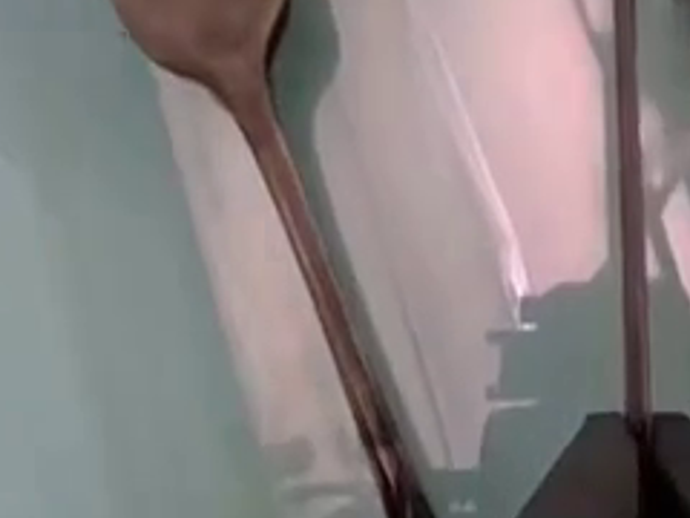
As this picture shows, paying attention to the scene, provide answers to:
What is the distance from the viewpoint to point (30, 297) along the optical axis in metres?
0.166

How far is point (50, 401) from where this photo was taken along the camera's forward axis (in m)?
0.163

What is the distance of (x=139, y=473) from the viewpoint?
0.158 m

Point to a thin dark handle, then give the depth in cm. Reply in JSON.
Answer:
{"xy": [628, 122], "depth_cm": 14.3}

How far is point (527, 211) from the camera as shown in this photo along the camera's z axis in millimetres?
146

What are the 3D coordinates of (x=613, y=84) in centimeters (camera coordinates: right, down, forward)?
(4.2, -2.8, 14.5)

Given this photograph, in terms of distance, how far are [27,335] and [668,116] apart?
0.110m

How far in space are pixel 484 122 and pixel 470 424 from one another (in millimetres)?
48

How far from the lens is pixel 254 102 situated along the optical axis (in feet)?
0.491

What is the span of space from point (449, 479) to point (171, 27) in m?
0.079

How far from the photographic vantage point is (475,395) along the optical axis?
5.65 inches

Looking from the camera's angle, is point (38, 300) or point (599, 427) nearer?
point (599, 427)

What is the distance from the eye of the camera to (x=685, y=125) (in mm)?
140

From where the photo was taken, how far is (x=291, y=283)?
0.155 metres

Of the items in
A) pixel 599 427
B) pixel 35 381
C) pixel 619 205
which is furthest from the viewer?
pixel 35 381

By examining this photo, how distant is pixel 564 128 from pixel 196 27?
5.7 centimetres

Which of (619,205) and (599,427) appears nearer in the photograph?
(599,427)

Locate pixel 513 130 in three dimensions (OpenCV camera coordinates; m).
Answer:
(0.027, -0.020, 0.148)
